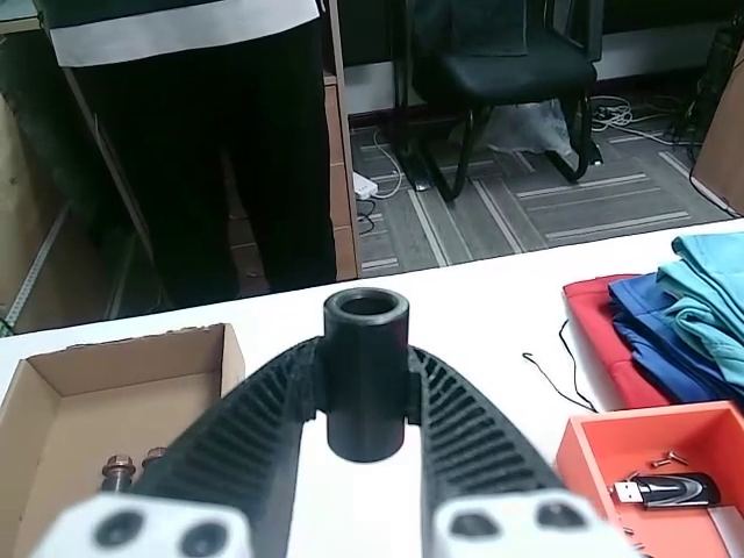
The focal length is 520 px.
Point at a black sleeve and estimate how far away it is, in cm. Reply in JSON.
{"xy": [366, 337], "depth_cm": 12.6}
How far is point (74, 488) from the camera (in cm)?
35.5
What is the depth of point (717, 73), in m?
1.670
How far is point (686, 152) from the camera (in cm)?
172.5
